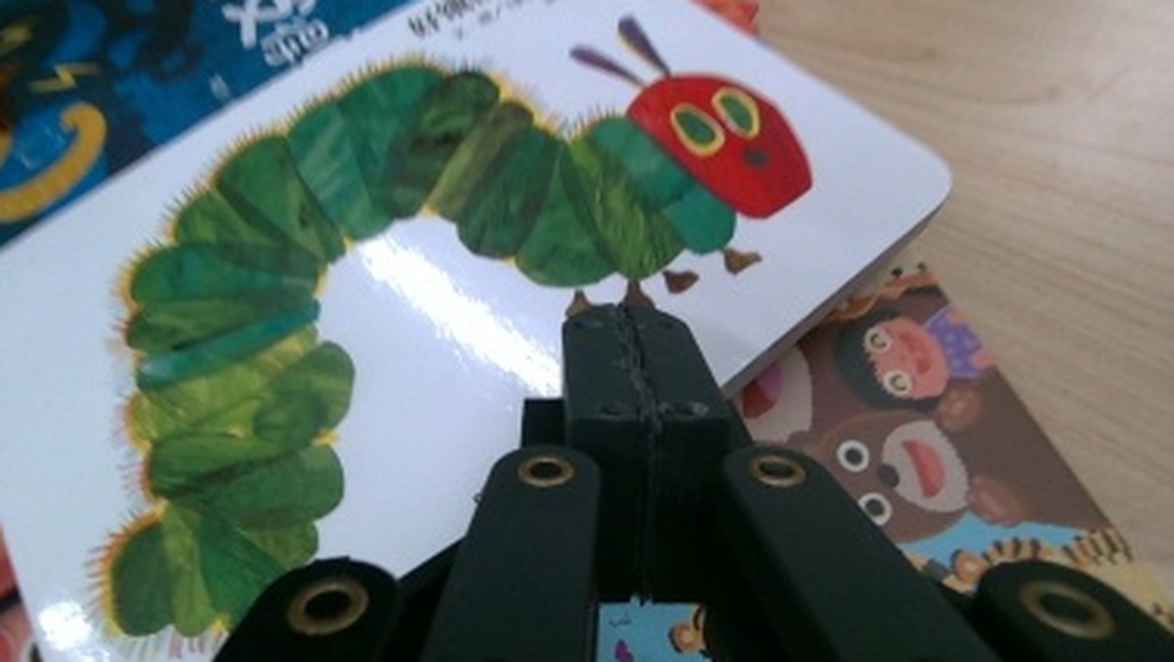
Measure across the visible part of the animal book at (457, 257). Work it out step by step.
Real span: about 18.0 cm
Edge pixels: (1, 515), (795, 66)
Apparent span = sqrt((795 - 1)^2 + (515 - 66)^2) = 912 px
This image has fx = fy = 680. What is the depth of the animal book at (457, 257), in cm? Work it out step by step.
Distance from the camera = focal length * real span / apparent span = 680 * 18.0 / 912 = 13.4 cm
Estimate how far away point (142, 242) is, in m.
0.146
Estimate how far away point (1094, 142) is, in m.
0.174
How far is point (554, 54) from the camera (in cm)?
15.9
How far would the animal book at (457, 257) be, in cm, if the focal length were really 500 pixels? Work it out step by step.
Distance from the camera = focal length * real span / apparent span = 500 * 18.0 / 912 = 9.9 cm
